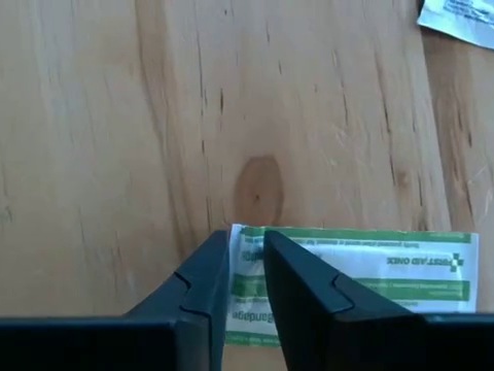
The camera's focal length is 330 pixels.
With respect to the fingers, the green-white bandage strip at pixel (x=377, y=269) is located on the right.
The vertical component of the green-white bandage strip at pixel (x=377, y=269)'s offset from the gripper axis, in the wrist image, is 1 cm down.
